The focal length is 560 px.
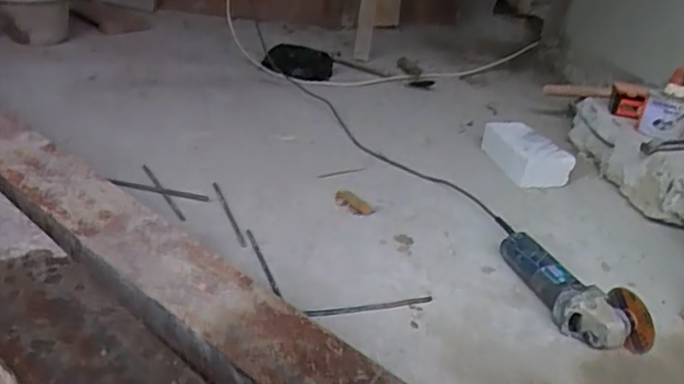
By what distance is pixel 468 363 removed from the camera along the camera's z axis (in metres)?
0.763

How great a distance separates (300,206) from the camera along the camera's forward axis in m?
1.107

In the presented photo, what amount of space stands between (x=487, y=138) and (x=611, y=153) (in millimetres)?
274

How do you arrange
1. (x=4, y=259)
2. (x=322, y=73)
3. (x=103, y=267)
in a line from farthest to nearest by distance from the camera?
(x=322, y=73) > (x=103, y=267) > (x=4, y=259)

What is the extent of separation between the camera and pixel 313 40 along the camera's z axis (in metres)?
2.008

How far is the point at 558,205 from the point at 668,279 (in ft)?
0.861

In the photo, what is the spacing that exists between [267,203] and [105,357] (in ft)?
1.985

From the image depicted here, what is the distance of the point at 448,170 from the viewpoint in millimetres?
1337

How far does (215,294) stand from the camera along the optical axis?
0.694m

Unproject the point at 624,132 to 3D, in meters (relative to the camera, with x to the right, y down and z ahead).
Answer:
(0.620, -0.130, 1.241)

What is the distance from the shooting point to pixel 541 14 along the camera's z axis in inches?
105.85

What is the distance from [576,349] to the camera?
2.703ft

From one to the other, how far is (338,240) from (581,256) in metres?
0.462

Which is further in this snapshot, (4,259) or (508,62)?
(508,62)

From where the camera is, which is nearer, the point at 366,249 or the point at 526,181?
the point at 366,249

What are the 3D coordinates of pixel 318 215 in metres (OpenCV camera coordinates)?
(-0.046, 0.045, 1.073)

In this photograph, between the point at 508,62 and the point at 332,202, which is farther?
the point at 508,62

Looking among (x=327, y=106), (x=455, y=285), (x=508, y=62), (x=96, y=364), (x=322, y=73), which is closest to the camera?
(x=96, y=364)

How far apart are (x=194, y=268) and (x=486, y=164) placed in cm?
82.5

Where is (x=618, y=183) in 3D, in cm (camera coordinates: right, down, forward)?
(62.3, -1.9, 127.2)

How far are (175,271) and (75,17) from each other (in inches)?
50.37

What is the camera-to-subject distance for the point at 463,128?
1.468m

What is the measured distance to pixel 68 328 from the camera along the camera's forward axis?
546 millimetres
